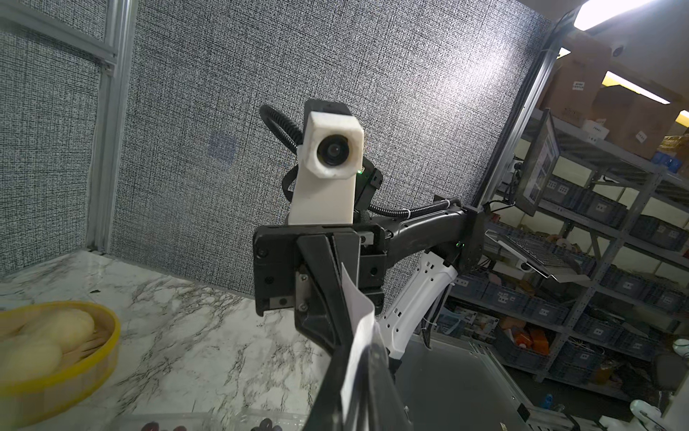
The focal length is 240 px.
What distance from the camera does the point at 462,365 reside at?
29.10 inches

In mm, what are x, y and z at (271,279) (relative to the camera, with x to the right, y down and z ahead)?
(-53, 37, 157)

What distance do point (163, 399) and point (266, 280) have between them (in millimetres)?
401

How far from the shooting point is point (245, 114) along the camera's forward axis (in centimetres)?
62.4

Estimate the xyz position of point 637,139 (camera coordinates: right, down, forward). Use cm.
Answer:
(203.7, -54.2, 171.5)

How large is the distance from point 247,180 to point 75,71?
1.251 ft

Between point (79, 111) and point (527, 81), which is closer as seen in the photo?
point (79, 111)

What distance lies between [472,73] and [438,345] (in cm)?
76.7

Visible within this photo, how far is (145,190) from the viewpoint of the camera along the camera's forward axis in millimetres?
648

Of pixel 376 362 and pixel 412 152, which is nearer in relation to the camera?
pixel 376 362

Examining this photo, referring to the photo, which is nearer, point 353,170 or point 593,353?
point 353,170

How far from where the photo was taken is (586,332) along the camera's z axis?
6.958 ft

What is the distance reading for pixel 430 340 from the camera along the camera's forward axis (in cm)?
77.1

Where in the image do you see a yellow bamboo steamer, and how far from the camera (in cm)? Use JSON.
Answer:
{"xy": [85, 384], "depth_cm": 33.7}

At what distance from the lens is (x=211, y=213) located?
0.68 m

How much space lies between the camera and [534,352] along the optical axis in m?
2.11

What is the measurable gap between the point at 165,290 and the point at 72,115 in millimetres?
409

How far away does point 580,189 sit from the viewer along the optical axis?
1.79m
